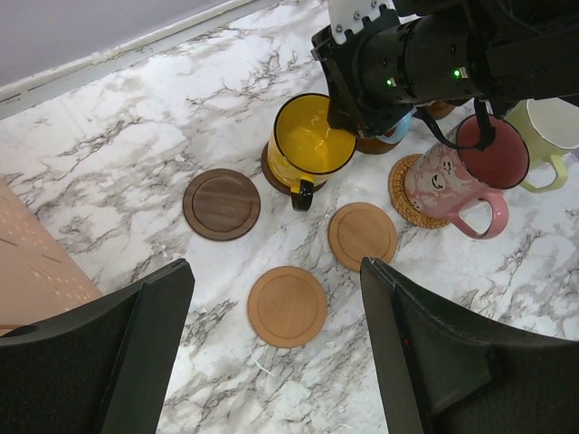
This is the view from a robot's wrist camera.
Prompt: How much farther forward along the gripper's pointing direction is the cream cup at <552, 127> than the fingertips in cm? No need to be exact. Answer in JSON.
Response: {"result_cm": 25}

Prompt: You're trying to reach the cream cup at <552, 127>. Move left or right? Answer in JSON.
Response: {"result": "right"}

Prompt: Please report the distance between the fingertips and the tan coaster at <288, 305>. I need it in cm. No need to be exact. Answer in JSON.
Response: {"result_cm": 26}

Prompt: Left or right of the claw is the dark coaster at <222, 203>? Answer in JSON.
Response: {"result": "left"}

Prompt: Is the woven coaster at <397, 191> rightward of where the gripper currently is? Answer in JSON.
Response: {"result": true}

Prompt: Please find the distance between the pink cup at <452, 176> and the gripper's fingertips. I need it in cm. No need to be exact. Answer in JSON.
Response: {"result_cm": 29}

